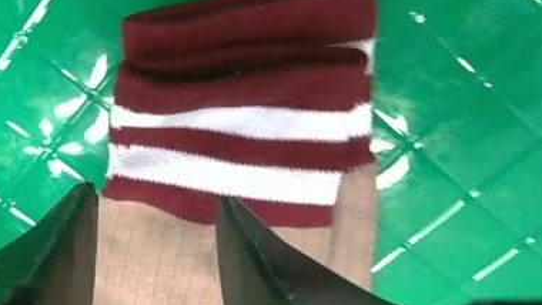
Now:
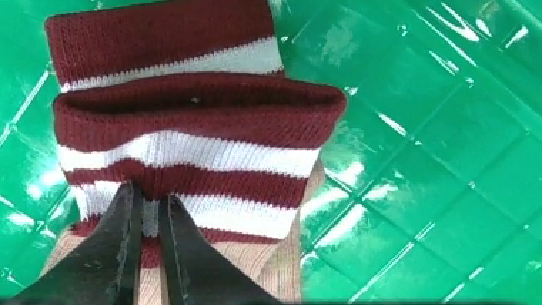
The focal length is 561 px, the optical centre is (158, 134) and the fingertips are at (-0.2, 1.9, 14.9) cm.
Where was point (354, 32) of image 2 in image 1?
[498, 12]
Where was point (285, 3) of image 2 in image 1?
out of view
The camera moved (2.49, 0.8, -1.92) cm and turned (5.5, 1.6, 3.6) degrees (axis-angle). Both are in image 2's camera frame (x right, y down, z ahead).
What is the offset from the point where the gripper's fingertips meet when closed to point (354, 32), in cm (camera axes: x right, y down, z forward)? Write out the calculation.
Match in image 1: (498, 12)
Lens distortion: small
Corrected for the turn = (498, 12) rotated by (-5.5, -1.6, -3.6) degrees = (465, 49)
Disparity in x = 465 − 354 = 111 px
Pixels from centre = 465 − 158 = 307 px
Depth = (focal length × move right − pixels from centre × move ahead) / disparity = (561 × 2.49 − 307 × (-1.92)) / 111 = (1396.89 − (-589.44)) / 111 = 1986.33 / 111 = 17.9 cm
Right of the camera = (x − centre x) × depth / focal length = (354 − 158) × 17.9 / 561 = 6.3 cm
Down from the camera = (y − centre y) × depth / focal length = (32 − 134) × 17.9 / 561 = -3.3 cm
Offset = (right, down, depth) − fingertips = (6.3, -3.3, 17.9) − (-0.2, 1.9, 14.9) = (6.5, -5.2, 3.0) cm
Would closing now pinch that exact spot? no
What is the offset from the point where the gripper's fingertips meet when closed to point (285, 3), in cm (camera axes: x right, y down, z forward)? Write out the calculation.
Match in image 1: out of view, so can't triangulate
Depth by eye ≈ 17.3 cm
Right of the camera = (x − centre x) × depth / focal length = (285 − 158) × 17.3 / 561 = 3.9 cm
Down from the camera = (y − centre y) × depth / focal length = (3 − 134) × 17.3 / 561 = -4.0 cm
Offset = (right, down, depth) − fingertips = (3.9, -4.0, 17.3) − (-0.2, 1.9, 14.9) = (4.1, -5.9, 2.4) cm
Would closing now pinch that exact spot? no
